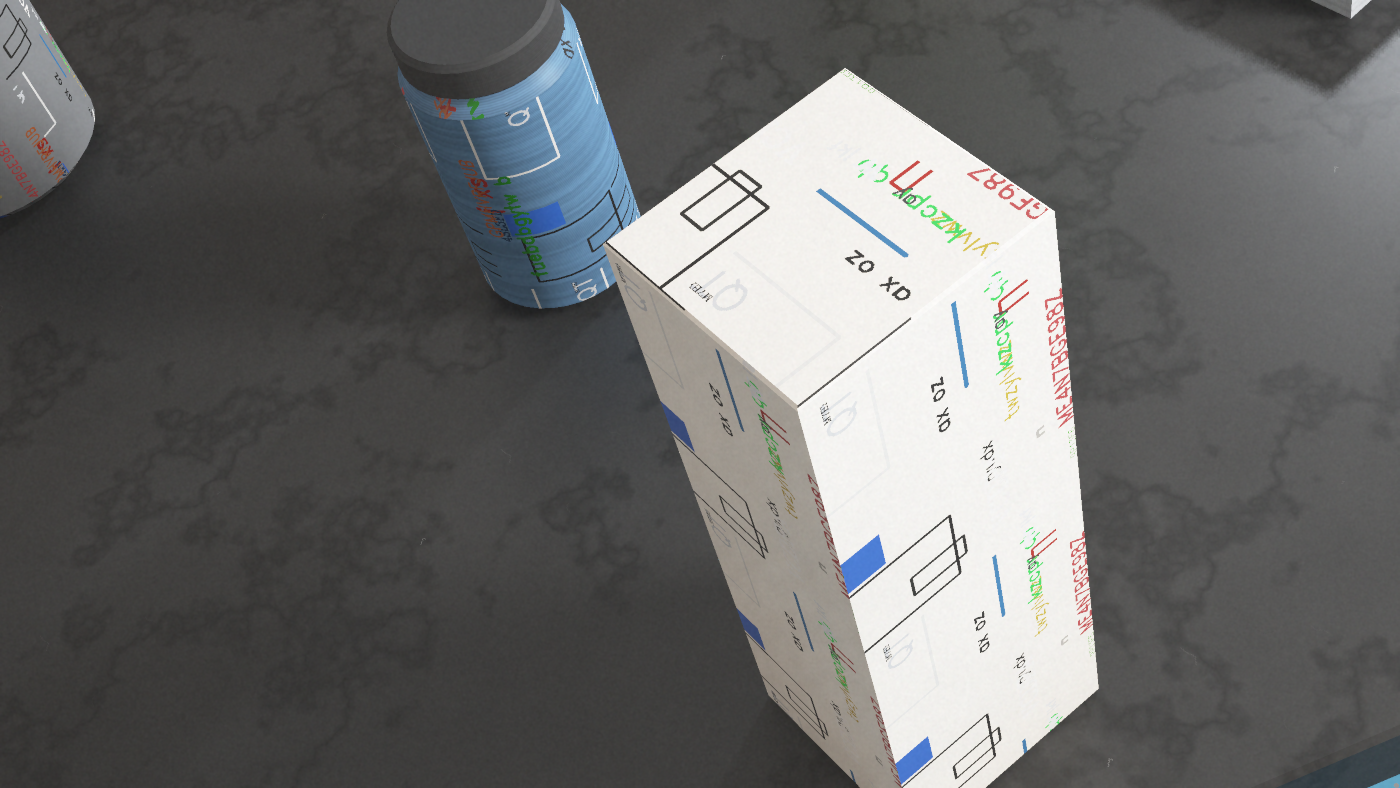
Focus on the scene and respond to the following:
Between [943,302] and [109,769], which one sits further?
[109,769]

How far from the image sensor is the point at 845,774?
56.4 centimetres

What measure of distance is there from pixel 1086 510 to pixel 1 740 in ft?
1.18

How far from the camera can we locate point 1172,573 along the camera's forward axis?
582mm

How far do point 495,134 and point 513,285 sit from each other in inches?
3.05

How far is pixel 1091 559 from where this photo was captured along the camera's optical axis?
59.1 centimetres

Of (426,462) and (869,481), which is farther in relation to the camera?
(426,462)

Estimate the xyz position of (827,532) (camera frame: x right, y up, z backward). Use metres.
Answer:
(0.028, -0.030, -0.422)

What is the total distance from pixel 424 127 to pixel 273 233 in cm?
14.3

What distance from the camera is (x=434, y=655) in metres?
0.62

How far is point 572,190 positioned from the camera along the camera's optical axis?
652mm

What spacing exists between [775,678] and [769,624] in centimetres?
4.2

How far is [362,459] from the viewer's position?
675 millimetres

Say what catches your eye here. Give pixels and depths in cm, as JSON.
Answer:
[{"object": "box", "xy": [877, 432], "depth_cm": 40.9}]

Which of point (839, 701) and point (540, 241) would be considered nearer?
point (839, 701)

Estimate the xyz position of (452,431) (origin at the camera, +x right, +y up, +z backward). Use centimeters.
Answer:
(-8.6, -1.3, -67.4)

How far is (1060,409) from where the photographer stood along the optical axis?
45.4 cm

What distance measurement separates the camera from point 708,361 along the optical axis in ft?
1.36
